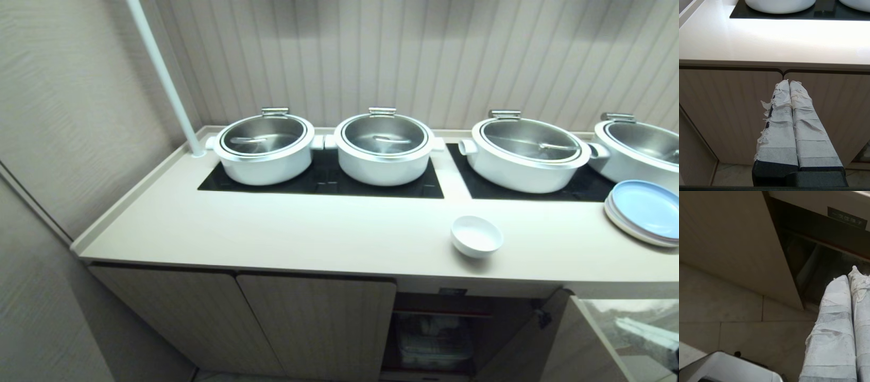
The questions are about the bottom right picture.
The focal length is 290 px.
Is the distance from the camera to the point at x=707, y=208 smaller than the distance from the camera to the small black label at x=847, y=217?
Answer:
no
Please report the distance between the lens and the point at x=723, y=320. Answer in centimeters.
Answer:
138 centimeters
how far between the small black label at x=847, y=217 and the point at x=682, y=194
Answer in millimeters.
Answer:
376 millimeters
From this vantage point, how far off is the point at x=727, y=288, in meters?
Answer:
1.42 meters
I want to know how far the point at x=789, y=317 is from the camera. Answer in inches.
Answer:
52 inches
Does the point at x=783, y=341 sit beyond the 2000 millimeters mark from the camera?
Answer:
no
